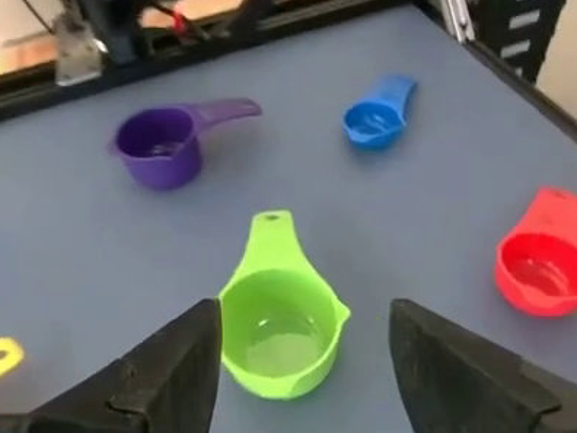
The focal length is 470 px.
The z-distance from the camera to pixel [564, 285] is 32.7 centimetres.
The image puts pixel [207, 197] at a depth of 43.5 centimetres.
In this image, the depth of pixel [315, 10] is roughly 62.2 centimetres.
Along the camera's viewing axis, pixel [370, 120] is 46.5 centimetres out.
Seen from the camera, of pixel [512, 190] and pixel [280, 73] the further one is pixel [280, 73].
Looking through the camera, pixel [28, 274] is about 39.3 centimetres away.
